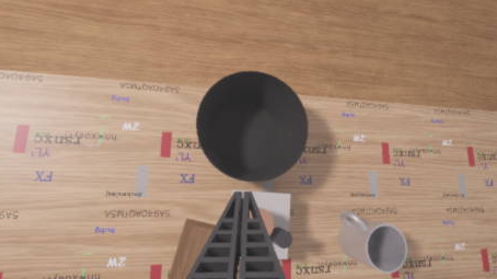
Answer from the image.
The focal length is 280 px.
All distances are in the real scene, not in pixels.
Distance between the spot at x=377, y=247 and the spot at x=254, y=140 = 29.5 centimetres
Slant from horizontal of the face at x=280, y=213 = 0 deg
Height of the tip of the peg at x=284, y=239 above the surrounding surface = 3.6 centimetres
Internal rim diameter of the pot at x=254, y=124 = 17.0 centimetres
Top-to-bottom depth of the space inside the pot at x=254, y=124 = 9.1 centimetres
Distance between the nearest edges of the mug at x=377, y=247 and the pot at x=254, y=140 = 12.6 centimetres
